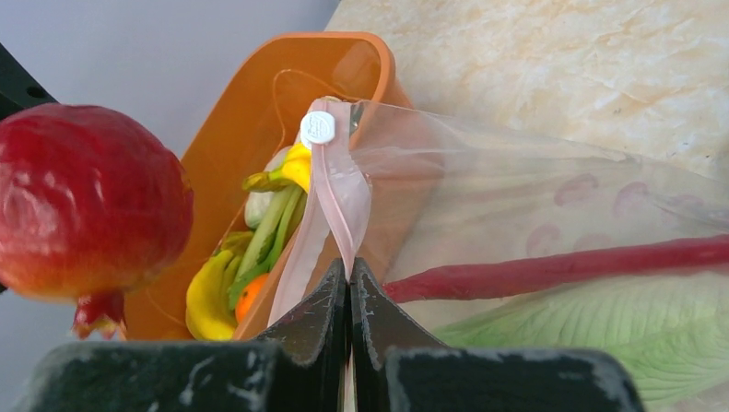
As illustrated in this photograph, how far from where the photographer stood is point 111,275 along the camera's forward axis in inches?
5.03

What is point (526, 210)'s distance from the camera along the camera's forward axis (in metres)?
0.398

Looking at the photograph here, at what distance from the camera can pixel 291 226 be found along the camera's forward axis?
1.691ft

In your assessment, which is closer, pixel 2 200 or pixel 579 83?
pixel 2 200

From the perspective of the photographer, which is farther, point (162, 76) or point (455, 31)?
point (162, 76)

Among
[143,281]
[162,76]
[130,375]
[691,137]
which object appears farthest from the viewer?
[162,76]

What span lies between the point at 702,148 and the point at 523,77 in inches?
7.63

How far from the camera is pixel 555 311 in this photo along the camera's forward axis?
0.323 m

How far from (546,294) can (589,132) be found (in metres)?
0.171

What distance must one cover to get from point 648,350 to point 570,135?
20.8cm

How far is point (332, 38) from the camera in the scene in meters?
0.412

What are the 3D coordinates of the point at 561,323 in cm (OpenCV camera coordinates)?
(15.7, 9.3, 31.6)

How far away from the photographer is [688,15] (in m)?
0.385

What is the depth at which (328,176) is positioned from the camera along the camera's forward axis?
15.7 cm

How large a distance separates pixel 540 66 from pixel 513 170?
0.133 m

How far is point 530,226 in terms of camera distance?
15.33 inches

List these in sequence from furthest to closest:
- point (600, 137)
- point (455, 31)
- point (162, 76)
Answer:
point (162, 76) > point (455, 31) > point (600, 137)

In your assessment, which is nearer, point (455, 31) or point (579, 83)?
point (579, 83)

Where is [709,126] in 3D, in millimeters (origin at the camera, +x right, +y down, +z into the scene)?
(289, -67, 334)

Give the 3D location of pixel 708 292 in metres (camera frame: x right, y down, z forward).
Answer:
(0.254, 0.064, 0.293)

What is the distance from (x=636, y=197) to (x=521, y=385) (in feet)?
1.274

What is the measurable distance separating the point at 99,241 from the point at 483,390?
12.9 cm

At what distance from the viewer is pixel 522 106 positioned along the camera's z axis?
44.8cm
